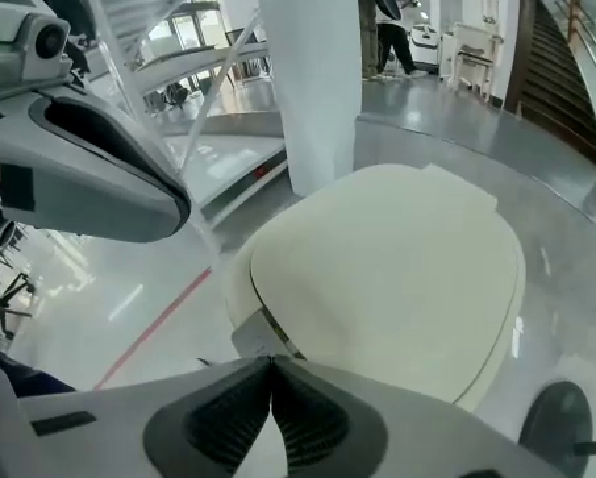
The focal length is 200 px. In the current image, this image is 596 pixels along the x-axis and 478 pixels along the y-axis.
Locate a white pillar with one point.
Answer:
[305, 49]

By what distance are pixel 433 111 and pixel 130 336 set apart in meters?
1.548

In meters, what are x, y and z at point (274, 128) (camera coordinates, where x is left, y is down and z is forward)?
(0.114, -0.583, 0.971)

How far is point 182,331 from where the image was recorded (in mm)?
548

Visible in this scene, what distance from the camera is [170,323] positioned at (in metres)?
0.569

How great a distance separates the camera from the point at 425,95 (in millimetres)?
935

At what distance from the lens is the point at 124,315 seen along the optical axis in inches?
23.12

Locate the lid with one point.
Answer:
[397, 278]

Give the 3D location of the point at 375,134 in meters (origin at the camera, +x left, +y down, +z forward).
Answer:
(-0.296, -0.392, 0.693)

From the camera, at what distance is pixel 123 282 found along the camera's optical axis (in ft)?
2.273

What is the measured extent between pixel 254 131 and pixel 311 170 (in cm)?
50.2

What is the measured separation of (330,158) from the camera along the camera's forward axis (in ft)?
2.502

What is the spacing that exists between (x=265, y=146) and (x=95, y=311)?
1133 mm

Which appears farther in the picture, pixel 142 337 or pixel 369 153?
pixel 369 153

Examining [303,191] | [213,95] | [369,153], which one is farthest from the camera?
[303,191]

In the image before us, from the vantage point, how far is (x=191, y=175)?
0.829m

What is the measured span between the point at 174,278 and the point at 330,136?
32.36 inches

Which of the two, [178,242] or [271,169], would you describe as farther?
[271,169]

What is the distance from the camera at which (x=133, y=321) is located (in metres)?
0.569
